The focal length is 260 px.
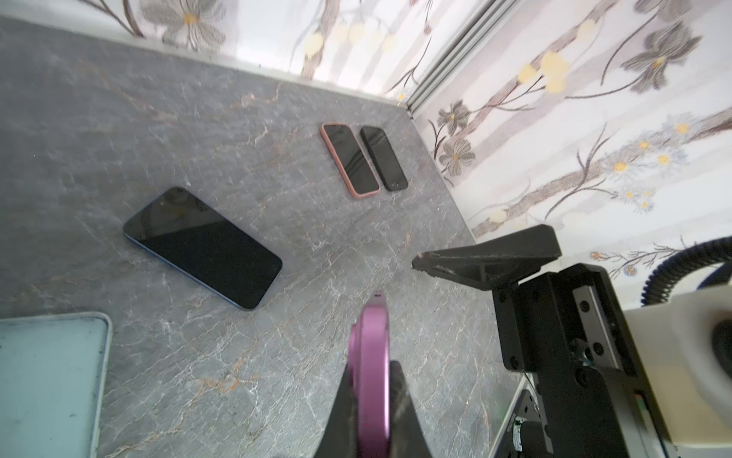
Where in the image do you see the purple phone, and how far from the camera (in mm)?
(372, 348), 66 mm

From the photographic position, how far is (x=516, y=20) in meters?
0.62

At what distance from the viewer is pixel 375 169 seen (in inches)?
21.32

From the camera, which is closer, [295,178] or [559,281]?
[559,281]

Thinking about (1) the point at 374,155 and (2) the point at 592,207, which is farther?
(2) the point at 592,207

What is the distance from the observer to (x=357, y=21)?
513 mm

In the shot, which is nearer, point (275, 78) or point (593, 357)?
point (593, 357)

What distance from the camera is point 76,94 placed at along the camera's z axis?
0.27m

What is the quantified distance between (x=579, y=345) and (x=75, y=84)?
498 millimetres

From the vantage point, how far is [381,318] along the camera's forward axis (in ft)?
0.24

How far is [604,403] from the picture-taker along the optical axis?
115 millimetres

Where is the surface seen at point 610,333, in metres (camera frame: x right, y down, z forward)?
(0.122, 0.052, 0.132)

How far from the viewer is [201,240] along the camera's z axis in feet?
0.92

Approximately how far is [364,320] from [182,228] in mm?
287

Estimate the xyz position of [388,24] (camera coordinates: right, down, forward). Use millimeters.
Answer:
(29, -409, 555)

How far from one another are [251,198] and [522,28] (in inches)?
28.17

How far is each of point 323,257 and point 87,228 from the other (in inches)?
9.46

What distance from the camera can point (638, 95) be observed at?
20.09 inches
